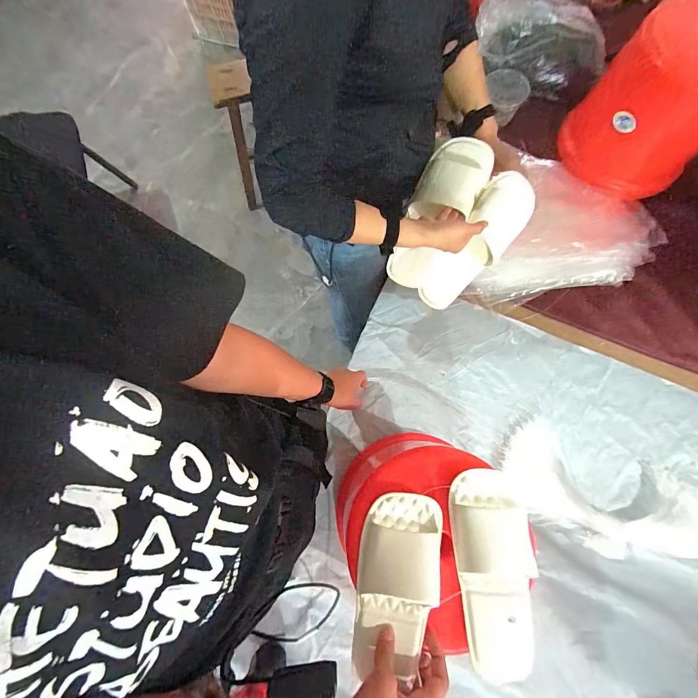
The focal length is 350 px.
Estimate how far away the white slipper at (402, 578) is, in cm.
42.1
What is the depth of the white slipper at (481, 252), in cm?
68.5
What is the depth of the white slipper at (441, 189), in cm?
64.7
